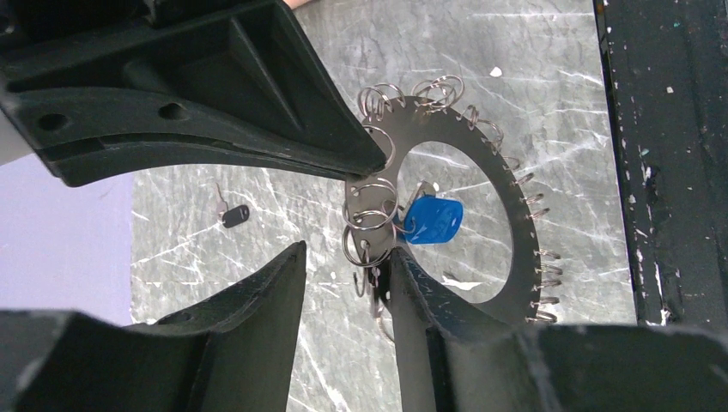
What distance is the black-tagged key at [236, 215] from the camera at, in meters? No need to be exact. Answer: Approximately 0.48 meters.
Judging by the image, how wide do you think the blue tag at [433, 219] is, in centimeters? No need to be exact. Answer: Around 2 centimeters across.
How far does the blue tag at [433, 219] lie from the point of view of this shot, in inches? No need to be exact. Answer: Around 7 inches.
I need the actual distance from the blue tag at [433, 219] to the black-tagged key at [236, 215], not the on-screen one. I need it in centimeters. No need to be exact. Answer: They're about 37 centimeters apart.
